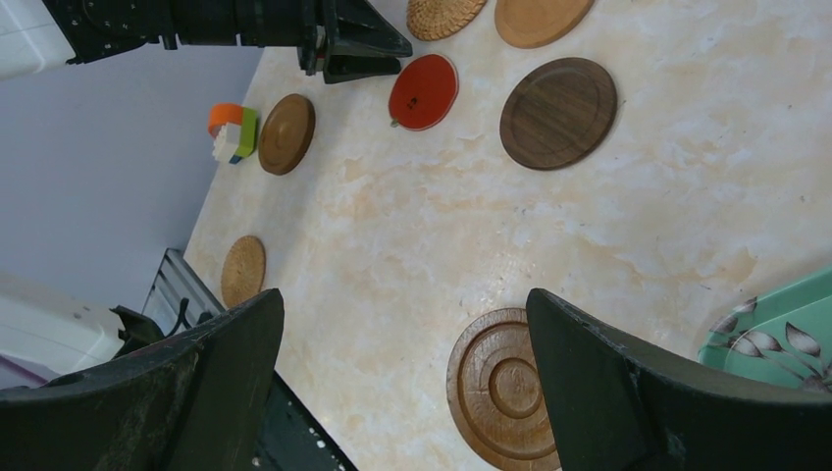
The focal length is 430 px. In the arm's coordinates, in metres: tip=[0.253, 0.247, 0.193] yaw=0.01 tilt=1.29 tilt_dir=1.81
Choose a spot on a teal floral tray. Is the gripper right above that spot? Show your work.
Teal floral tray: pixel (769, 340)
Going straight down, the gripper lands at: (574, 339)
Offset right in the picture ≈ 0.102 m
Offset up in the picture ≈ -0.009 m
Picture right, in the arm's axes = (cos(yaw), sin(yaw)) = (cos(0.01), sin(0.01)) = (1.000, 0.010)
Picture up, in the arm's axes = (-sin(yaw), cos(yaw)) = (-0.010, 1.000)
Move = offset right * picture right + offset up * picture up = 0.102 * (1.000, 0.010) + (-0.009) * (-0.010, 1.000) = (0.102, -0.008) m
Target = tip + move = (0.253, 0.247) + (0.102, -0.008) = (0.355, 0.239) m
Distance to move = sqrt(0.102^2 + (-0.008)^2) = 0.102 m
Lined up (within 0.02 m)? 0.102 >= 0.02, so no
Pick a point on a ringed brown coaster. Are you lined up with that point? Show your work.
Ringed brown coaster: pixel (561, 103)
Going straight down, the gripper lands at: (574, 339)
Offset right in the picture ≈ 0.018 m (as if seen from straight overhead; perspective puts the point's pixel left of the landing spot)
Offset up in the picture ≈ 0.171 m
Picture right, in the arm's axes = (cos(yaw), sin(yaw)) = (cos(0.01), sin(0.01)) = (1.000, 0.010)
Picture up, in the arm's axes = (-sin(yaw), cos(yaw)) = (-0.010, 1.000)
Move = offset right * picture right + offset up * picture up = 0.018 * (1.000, 0.010) + 0.171 * (-0.010, 1.000) = (0.016, 0.171) m
Target = tip + move = (0.253, 0.247) + (0.016, 0.171) = (0.269, 0.418) m
Distance to move = sqrt(0.016^2 + 0.171^2) = 0.172 m
Lined up (within 0.02 m)? 0.172 >= 0.02, so no
